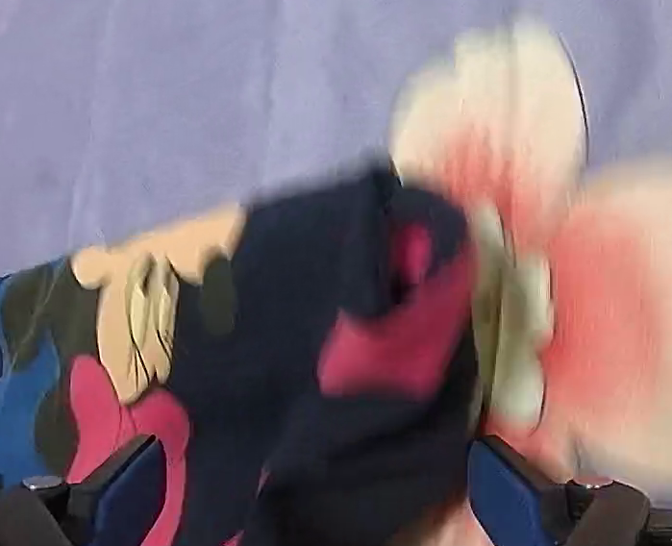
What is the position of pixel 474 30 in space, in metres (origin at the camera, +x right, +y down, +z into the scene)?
(0.041, -0.071, 0.198)

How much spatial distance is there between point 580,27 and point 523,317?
7.9 centimetres

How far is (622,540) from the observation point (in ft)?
0.256

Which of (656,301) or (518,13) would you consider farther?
(518,13)

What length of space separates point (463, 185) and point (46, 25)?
0.320 metres

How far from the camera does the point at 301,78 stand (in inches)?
9.39

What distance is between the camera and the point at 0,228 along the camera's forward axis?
14.86 inches

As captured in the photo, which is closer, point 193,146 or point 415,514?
point 415,514

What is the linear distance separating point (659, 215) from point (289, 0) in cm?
16.0

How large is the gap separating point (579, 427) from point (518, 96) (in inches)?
3.46

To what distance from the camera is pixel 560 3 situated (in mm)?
181

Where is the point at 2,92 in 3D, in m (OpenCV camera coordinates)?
(-0.215, -0.117, 0.417)

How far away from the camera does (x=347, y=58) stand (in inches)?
8.93

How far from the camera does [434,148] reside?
0.652 feet

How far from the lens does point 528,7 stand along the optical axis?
18.8cm

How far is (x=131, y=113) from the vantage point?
0.302 m

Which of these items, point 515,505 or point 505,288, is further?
point 505,288
